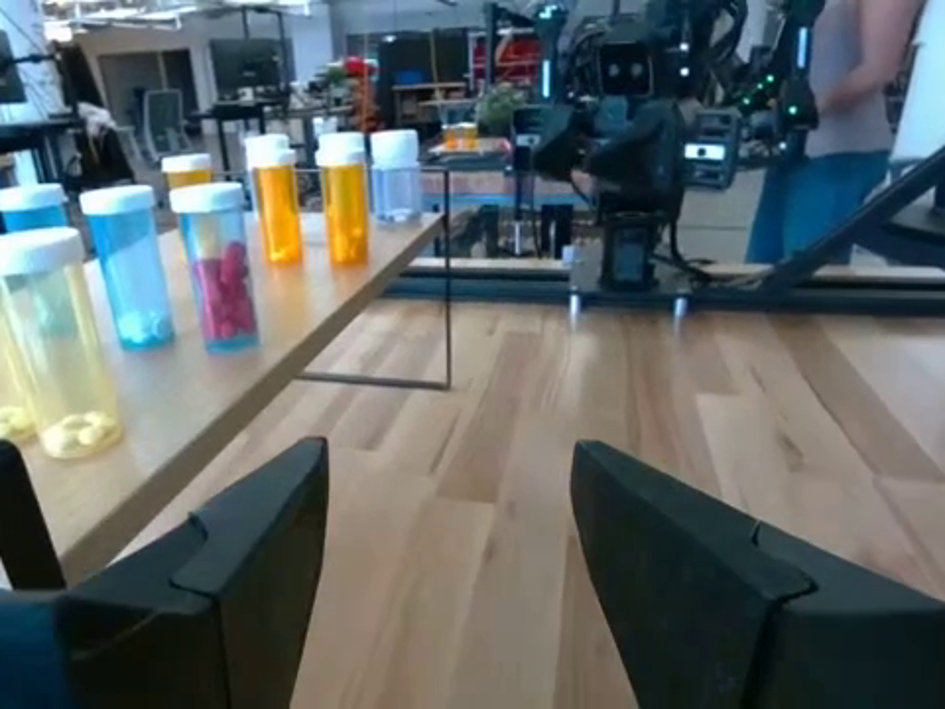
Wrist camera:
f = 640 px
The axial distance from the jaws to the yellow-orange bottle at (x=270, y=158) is 27 centimetres.
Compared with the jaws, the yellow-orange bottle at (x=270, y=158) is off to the left.
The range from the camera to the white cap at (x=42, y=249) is 17 centimetres.
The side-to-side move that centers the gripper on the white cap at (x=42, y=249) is 10 centimetres left.
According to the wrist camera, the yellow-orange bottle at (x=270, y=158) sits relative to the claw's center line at 4 centimetres up.
